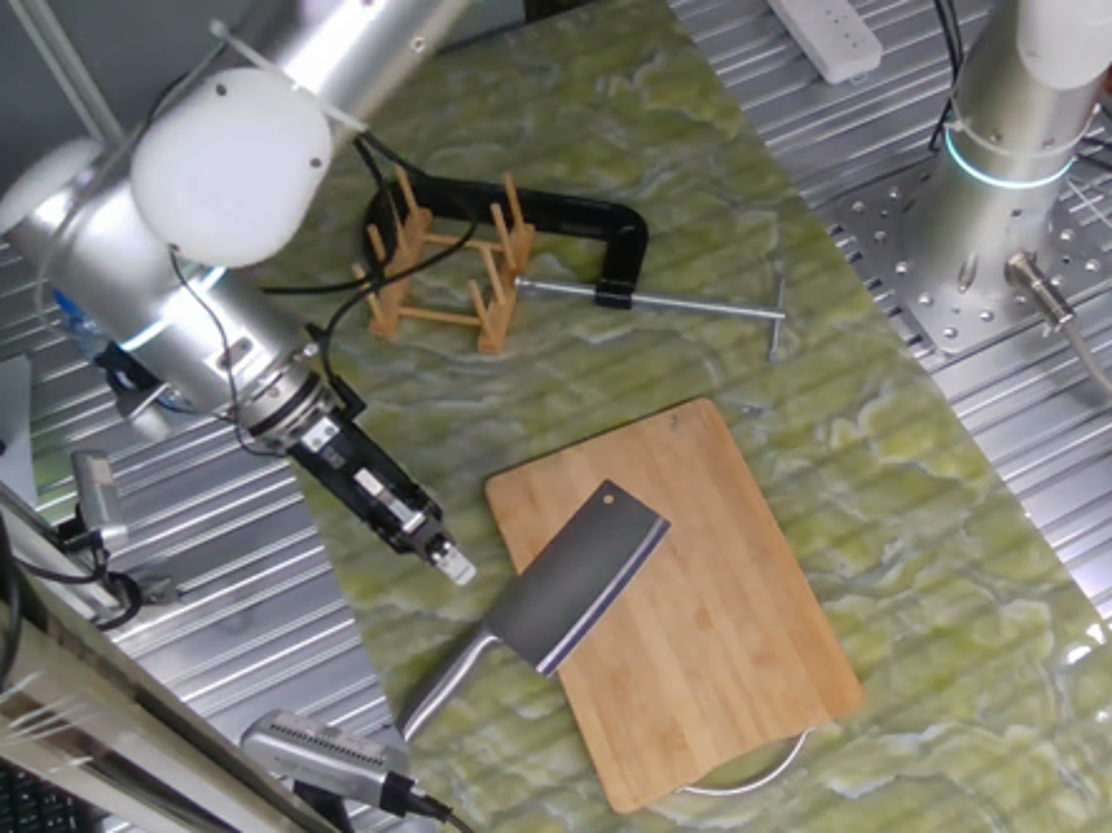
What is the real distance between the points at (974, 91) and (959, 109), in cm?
3.5
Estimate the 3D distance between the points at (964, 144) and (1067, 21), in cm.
18.1
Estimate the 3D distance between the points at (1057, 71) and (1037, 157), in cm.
10.3
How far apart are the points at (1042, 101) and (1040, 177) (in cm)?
10.0
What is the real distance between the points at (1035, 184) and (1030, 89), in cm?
12.4
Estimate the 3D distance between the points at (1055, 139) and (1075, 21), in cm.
14.2
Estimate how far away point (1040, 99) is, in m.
0.98
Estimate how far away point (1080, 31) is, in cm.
91.4
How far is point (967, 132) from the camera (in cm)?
105.7
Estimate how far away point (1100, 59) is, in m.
0.95
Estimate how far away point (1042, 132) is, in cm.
101.8
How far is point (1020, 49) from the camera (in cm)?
94.4
